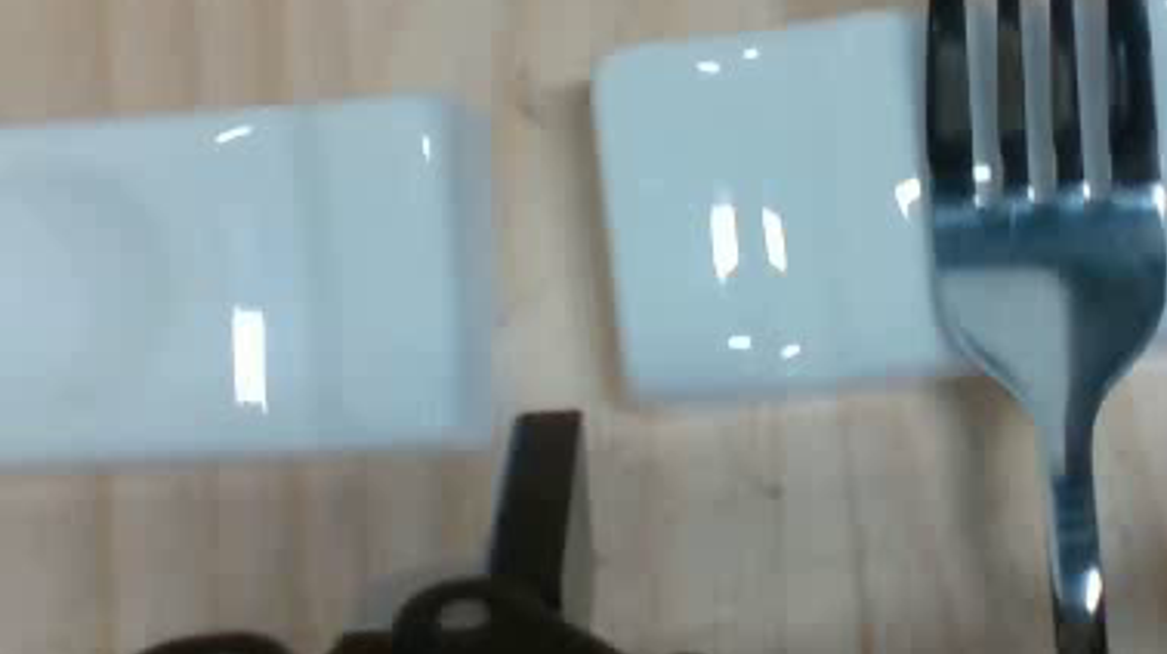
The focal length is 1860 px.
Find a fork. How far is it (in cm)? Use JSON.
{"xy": [1048, 273], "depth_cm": 20.8}
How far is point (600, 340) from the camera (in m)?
0.234
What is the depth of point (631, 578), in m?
0.228
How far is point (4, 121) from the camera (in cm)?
25.2
